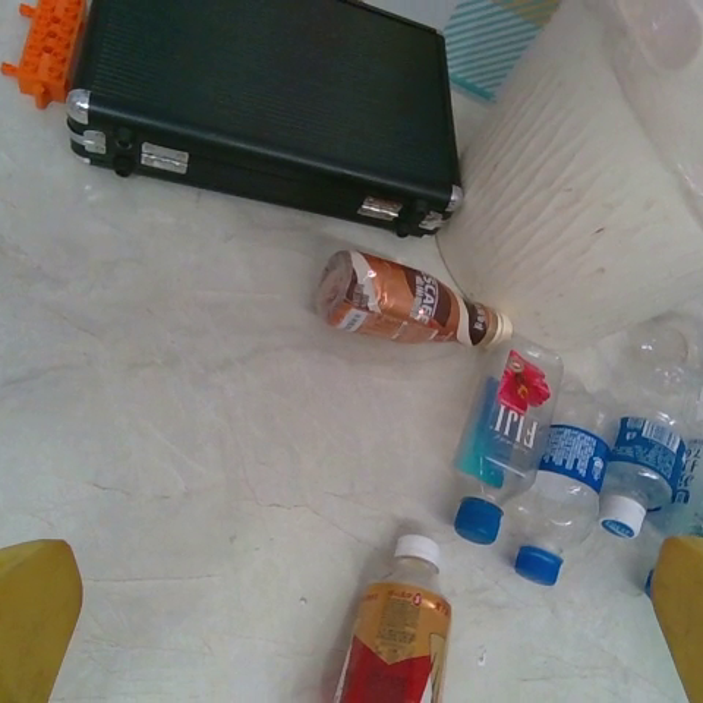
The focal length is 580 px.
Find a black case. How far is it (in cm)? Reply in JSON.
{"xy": [267, 90], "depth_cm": 43.5}
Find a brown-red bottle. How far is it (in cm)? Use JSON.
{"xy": [393, 300], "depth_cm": 41.5}
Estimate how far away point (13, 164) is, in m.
0.406
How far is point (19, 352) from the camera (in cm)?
36.3
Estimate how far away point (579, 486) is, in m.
0.416
